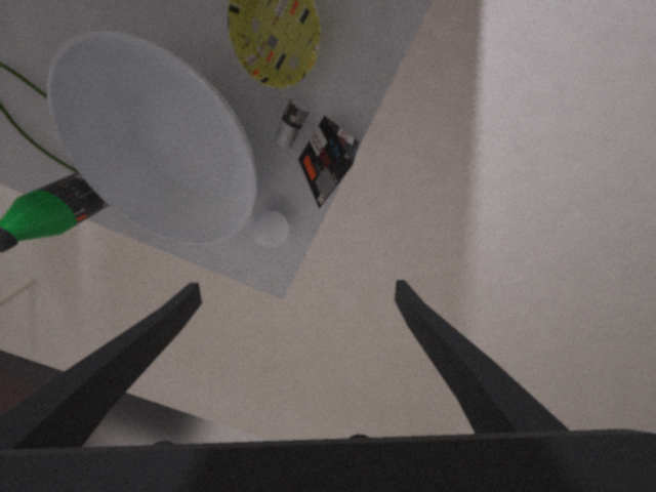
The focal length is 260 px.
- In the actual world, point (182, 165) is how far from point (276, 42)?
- ~0.216 m
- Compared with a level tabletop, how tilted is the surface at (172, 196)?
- ~42 degrees
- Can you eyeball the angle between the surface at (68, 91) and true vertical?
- ~24 degrees
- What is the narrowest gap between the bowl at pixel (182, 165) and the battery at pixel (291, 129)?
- ~0.032 m
